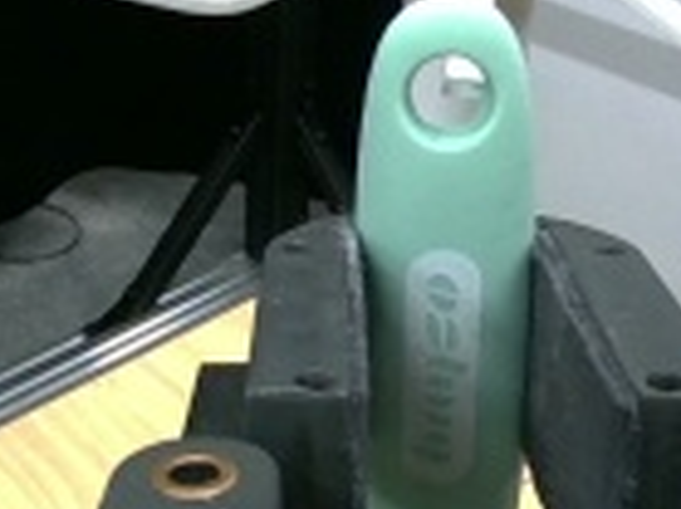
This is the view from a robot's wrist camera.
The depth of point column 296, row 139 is 170 cm.
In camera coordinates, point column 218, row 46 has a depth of 192 cm.
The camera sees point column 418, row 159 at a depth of 10 cm.
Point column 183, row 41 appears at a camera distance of 186 cm.
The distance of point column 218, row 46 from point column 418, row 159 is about 187 cm.
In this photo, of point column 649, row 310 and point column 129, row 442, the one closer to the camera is point column 649, row 310.
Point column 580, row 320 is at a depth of 9 cm.
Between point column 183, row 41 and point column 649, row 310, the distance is 184 cm.
